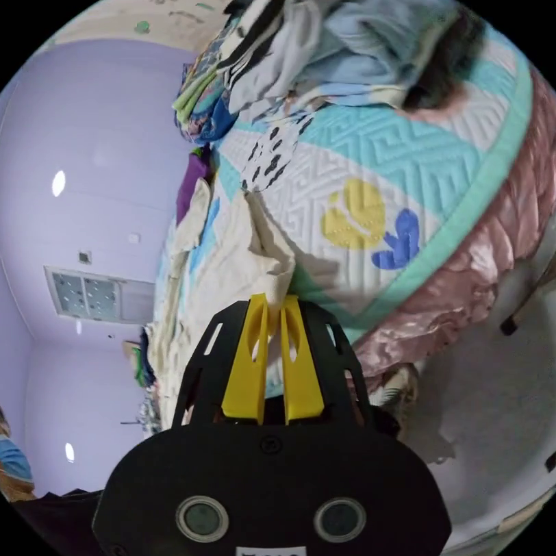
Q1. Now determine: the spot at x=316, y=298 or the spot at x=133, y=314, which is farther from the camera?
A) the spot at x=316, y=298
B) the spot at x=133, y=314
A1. B

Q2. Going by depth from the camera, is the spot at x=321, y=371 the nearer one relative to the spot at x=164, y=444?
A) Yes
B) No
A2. B

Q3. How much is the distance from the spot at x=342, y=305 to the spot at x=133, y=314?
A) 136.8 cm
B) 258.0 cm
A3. B

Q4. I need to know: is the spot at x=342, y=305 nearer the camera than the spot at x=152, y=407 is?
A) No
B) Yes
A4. B

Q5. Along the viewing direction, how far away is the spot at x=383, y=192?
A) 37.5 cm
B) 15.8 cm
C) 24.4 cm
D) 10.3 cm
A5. D

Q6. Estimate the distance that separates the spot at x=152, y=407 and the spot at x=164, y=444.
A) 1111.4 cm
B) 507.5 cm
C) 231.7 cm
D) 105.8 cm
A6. D

